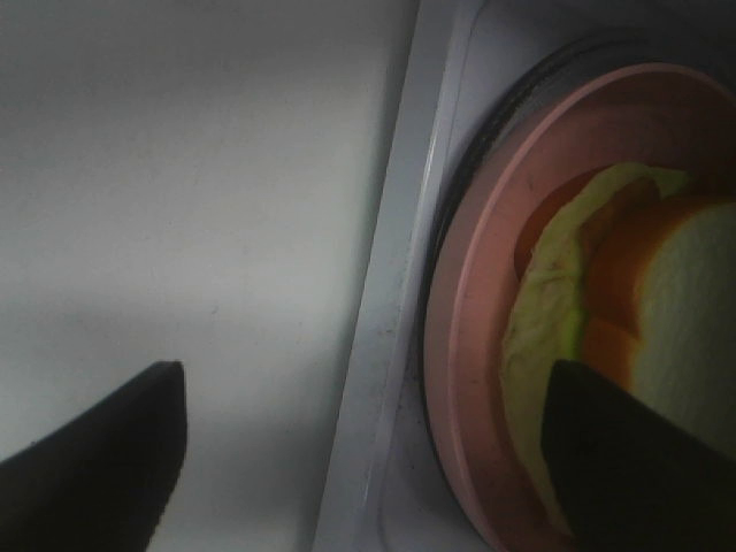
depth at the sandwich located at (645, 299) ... 8.1 inches
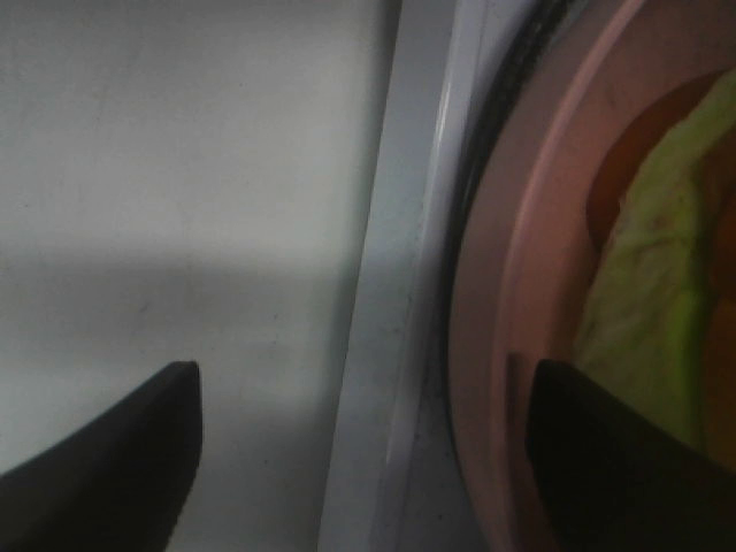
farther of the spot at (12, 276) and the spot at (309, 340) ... the spot at (309, 340)
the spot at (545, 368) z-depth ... 4.5 inches
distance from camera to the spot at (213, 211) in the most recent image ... 6.6 inches
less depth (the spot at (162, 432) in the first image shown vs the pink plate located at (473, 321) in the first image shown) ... the spot at (162, 432) in the first image shown
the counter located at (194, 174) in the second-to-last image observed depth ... 8.7 inches
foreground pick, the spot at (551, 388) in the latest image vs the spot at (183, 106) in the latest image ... the spot at (551, 388) in the latest image
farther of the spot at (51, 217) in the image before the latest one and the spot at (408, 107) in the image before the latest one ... the spot at (408, 107) in the image before the latest one
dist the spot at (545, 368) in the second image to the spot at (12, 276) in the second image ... 5.1 inches
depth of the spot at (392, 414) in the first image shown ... 8.4 inches
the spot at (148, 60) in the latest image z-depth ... 6.1 inches
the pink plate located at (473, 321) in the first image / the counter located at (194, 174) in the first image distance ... 4.8 inches
